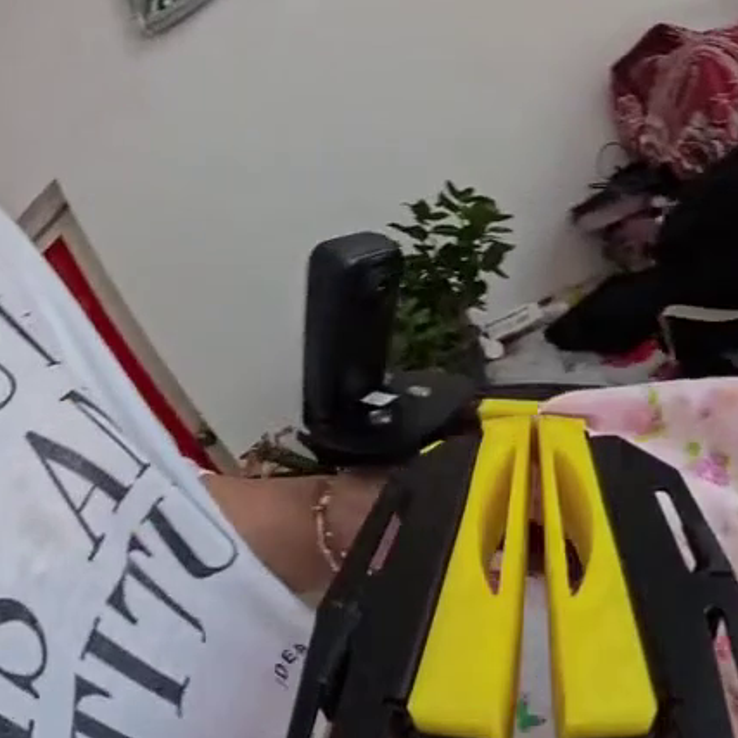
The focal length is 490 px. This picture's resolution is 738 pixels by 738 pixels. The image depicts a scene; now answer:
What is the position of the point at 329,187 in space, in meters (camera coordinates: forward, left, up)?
(1.747, 0.164, 0.652)

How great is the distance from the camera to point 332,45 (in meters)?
1.595

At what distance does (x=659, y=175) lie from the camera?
1.298 meters

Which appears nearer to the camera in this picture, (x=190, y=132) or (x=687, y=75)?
(x=687, y=75)

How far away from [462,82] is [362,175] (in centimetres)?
49.6

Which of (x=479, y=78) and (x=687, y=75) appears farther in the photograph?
(x=479, y=78)

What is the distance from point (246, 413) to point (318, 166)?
39.28 inches

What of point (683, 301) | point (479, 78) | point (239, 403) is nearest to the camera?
point (683, 301)

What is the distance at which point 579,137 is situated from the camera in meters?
1.620

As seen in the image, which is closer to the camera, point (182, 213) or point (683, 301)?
point (683, 301)

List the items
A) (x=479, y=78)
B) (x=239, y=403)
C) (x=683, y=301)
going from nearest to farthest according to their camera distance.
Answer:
1. (x=683, y=301)
2. (x=479, y=78)
3. (x=239, y=403)

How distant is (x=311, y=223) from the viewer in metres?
1.788

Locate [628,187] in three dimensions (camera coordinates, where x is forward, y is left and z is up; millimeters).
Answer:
(1374, -798, 615)

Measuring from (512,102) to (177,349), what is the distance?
1.587 metres

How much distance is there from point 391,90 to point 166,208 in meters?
0.920

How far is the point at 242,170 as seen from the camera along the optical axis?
174.4 cm

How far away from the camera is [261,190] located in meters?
1.763

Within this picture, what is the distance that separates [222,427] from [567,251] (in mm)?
1567

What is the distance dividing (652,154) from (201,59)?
1.621 m

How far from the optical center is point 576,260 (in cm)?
173.3

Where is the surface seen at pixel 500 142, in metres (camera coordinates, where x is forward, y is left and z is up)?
(1.655, -0.437, 0.839)

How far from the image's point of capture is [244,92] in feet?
5.436

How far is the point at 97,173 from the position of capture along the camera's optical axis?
1.757 m
